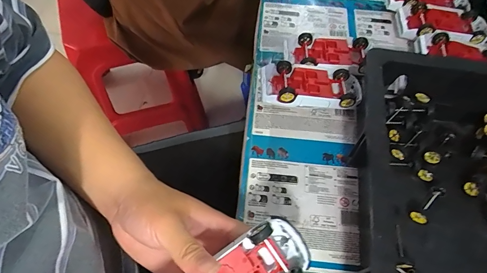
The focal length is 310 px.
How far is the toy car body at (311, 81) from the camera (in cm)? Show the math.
Edges: (260, 82), (361, 88)
Real span ≈ 13.1 cm
Span in pixels = √((361 − 260)² + (88 − 82)²) = 101 px
Depth = focal length × real span ÷ span in pixels = 310 × 13.1 ÷ 101 = 40.2 cm
